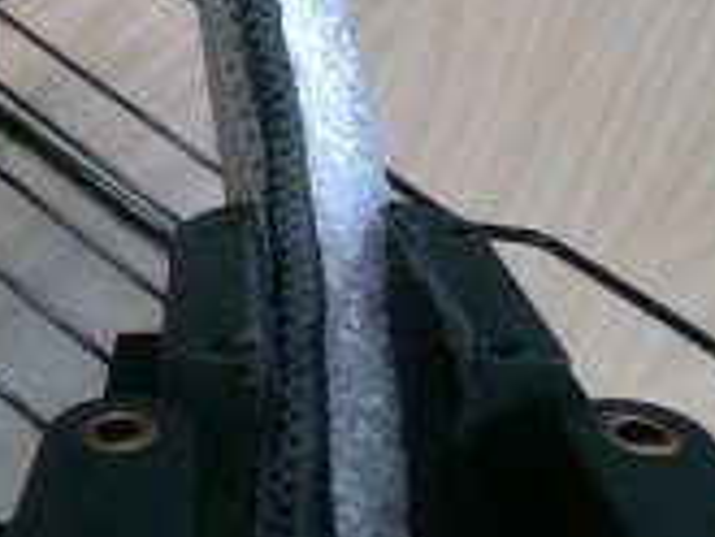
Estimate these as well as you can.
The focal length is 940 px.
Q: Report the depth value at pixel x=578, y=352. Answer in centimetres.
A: It's 26.1cm away.
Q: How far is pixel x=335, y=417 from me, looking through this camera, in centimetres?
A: Approximately 9.0cm.
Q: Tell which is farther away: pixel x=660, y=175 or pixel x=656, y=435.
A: It's pixel x=660, y=175.
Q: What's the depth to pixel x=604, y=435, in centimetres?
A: Maybe 7.5cm.
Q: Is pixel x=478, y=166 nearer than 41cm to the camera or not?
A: yes
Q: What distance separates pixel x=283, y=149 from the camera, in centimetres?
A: Estimated at 11.1cm.
